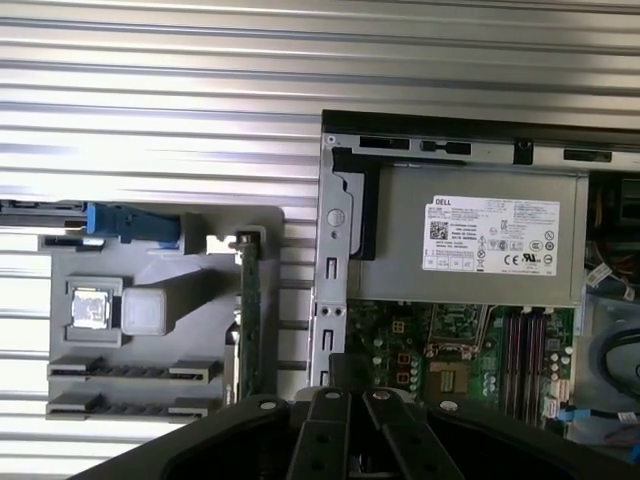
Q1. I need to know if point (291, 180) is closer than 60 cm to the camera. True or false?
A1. True

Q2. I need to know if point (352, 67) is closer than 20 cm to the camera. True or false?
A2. False

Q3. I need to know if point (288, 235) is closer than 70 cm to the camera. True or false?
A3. True

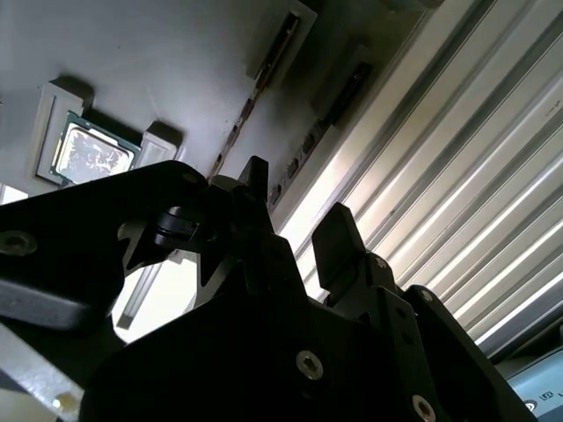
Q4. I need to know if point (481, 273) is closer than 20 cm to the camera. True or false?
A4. False

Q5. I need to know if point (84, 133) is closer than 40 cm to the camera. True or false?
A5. True

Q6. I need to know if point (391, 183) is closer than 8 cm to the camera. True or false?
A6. False

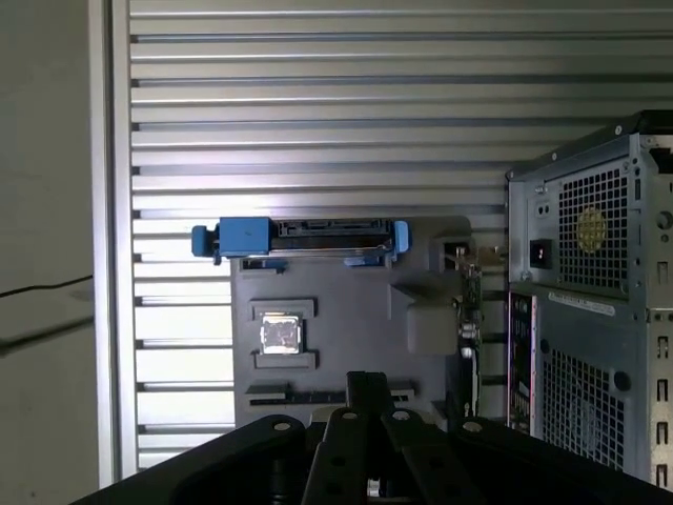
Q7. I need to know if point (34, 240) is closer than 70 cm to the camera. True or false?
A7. False

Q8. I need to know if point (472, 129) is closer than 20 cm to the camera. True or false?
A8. False

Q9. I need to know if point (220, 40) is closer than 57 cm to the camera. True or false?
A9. True

